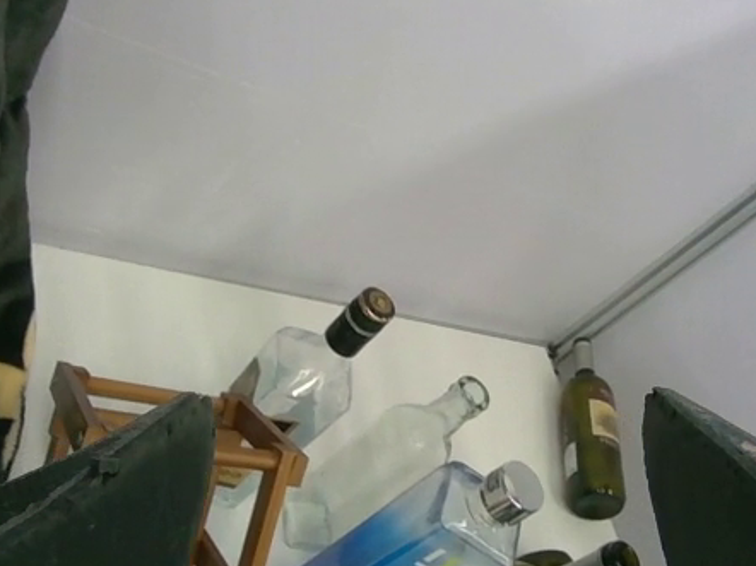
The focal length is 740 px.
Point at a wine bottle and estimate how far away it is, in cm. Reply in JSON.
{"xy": [585, 402], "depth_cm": 101.0}
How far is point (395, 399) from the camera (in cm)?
87.9
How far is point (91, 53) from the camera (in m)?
0.579
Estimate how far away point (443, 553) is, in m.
0.458
